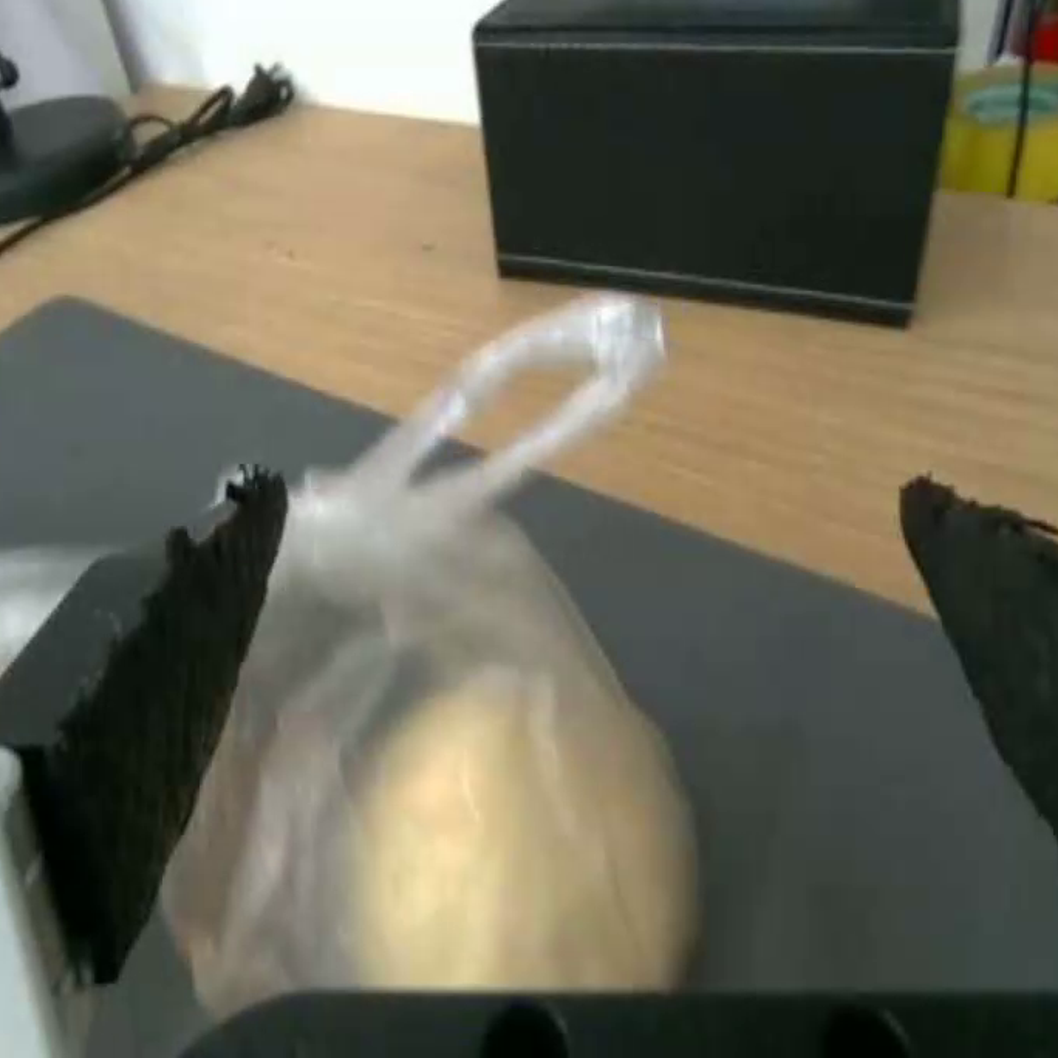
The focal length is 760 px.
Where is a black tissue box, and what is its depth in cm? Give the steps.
Pixel: (712, 147)
Edge pixels: (483, 126), (941, 134)
Size in the image = sqrt((941 - 483)**2 + (134 - 126)**2) = 458 px
Physical size ~ 16.9 cm
Distance from the camera = focal length * physical size / size in the image = 760 * 16.9 / 458 = 28.0 cm
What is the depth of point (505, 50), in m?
0.29
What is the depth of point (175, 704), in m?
0.09
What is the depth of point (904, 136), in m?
0.26
